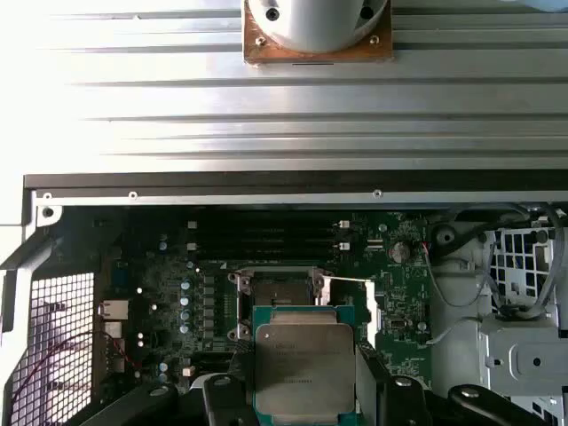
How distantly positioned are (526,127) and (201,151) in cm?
34.7

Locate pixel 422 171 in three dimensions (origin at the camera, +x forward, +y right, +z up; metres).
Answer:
(0.196, 0.077, 0.026)

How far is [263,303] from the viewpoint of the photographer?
1.100 feet

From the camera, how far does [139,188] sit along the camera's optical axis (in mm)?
199

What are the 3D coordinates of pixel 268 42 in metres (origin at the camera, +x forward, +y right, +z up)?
(0.372, -0.017, 0.187)

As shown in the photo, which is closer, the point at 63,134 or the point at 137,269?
the point at 137,269

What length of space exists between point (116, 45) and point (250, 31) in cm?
15.0

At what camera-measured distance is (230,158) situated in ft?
1.225

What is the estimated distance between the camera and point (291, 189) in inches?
7.74

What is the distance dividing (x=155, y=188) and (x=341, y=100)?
0.811ft

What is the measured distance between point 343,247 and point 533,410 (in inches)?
7.99

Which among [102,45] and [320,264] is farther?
[102,45]

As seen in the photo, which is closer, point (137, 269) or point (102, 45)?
point (137, 269)

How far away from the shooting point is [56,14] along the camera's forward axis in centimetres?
38.8

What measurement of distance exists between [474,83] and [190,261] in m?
0.352

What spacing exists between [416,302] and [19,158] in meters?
0.444

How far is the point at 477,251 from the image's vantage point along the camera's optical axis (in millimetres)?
357

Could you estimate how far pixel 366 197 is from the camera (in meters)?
0.195

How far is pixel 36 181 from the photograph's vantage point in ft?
0.654

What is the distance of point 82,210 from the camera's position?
24.3cm

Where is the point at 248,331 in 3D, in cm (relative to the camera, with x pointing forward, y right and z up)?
(32.9, -3.3, -10.7)

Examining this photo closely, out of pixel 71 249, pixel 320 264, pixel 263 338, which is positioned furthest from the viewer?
pixel 320 264

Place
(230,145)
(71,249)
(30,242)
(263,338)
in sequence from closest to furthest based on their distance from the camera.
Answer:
(263,338)
(30,242)
(71,249)
(230,145)
